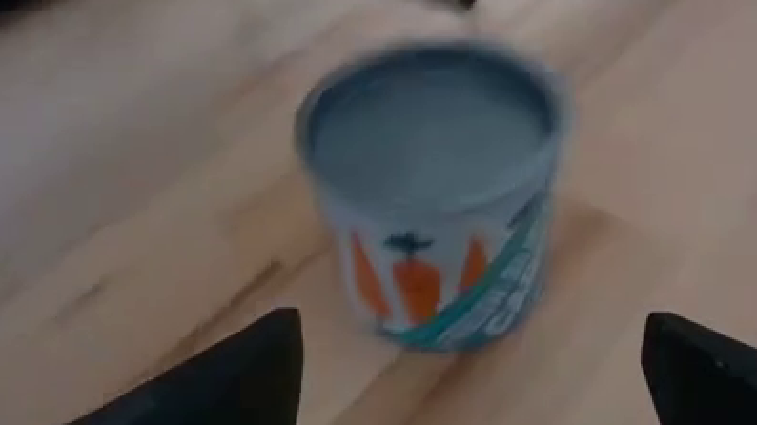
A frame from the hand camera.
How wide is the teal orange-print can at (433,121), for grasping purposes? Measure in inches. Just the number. 2.1
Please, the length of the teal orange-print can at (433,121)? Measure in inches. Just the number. 3.1
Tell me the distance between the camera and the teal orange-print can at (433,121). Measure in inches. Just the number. 5.9
